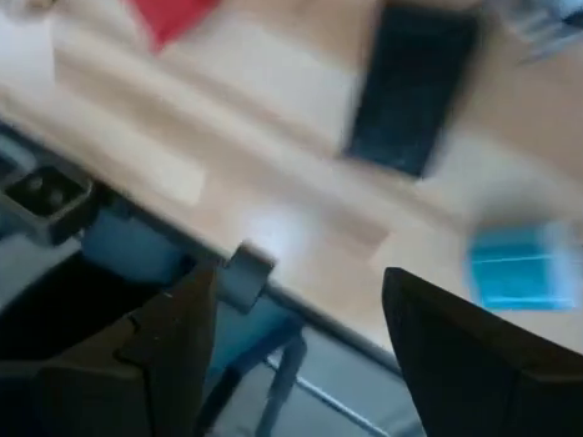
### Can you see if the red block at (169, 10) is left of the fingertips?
Yes.

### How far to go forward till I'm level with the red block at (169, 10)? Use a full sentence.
Only counting the approach direction, the red block at (169, 10) is forward of the fingertip plane by 90 mm.

